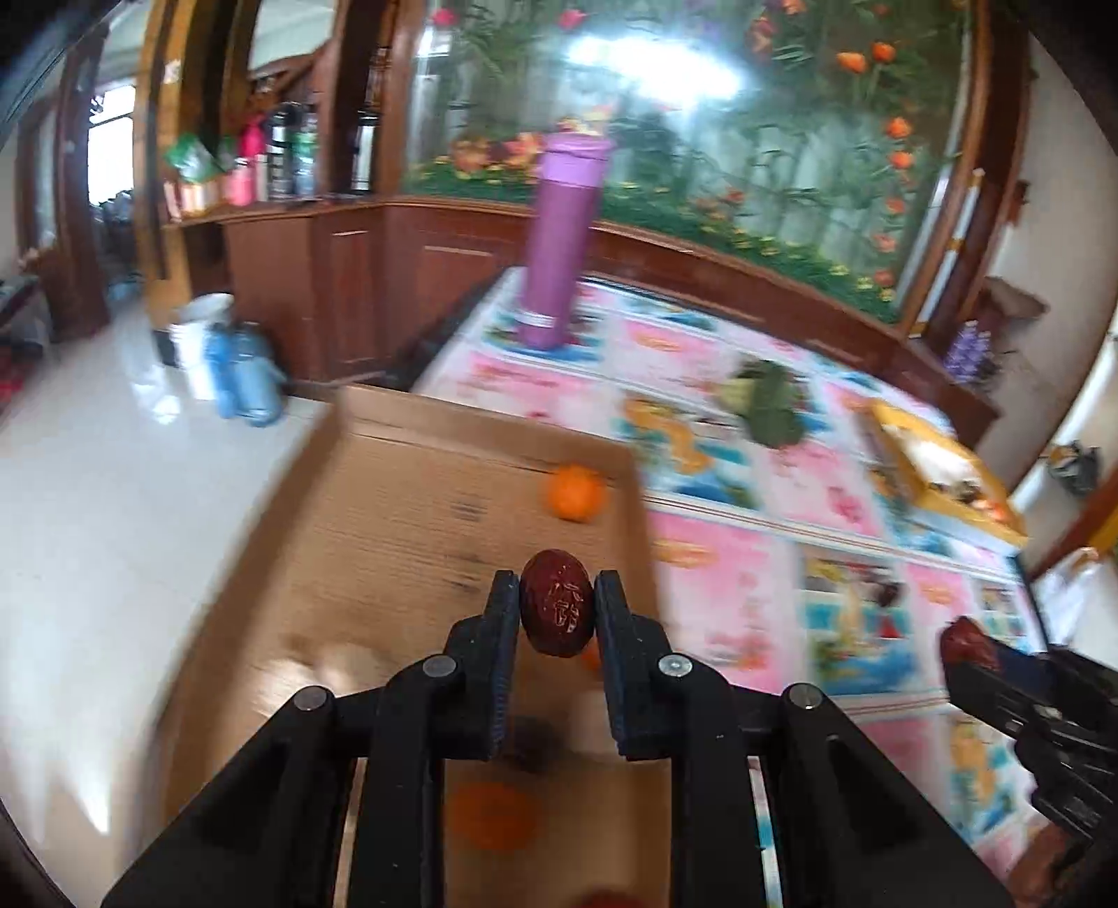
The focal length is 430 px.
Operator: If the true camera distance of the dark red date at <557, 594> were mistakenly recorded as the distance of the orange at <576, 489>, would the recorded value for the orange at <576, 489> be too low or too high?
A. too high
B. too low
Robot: B
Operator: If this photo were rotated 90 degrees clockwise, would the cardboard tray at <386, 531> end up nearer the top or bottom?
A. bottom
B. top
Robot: B
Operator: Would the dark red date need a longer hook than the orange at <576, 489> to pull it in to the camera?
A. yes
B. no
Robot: B
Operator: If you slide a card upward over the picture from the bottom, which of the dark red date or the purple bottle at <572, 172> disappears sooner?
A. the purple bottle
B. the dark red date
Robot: B
